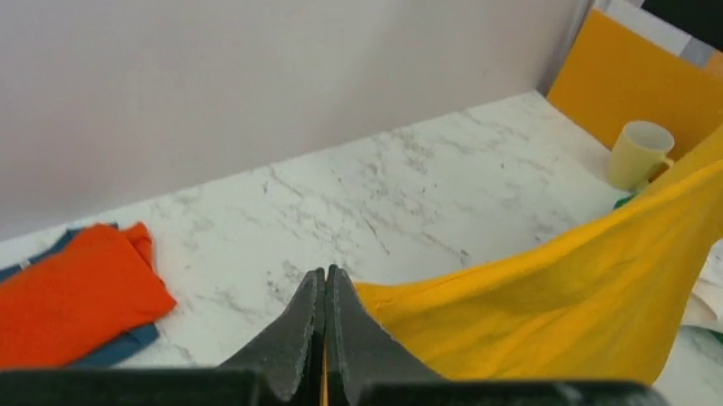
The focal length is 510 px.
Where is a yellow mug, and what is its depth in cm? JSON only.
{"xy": [642, 146], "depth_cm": 87.4}
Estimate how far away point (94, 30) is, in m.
0.64
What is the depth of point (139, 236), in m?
0.76
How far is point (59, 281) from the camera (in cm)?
67.0
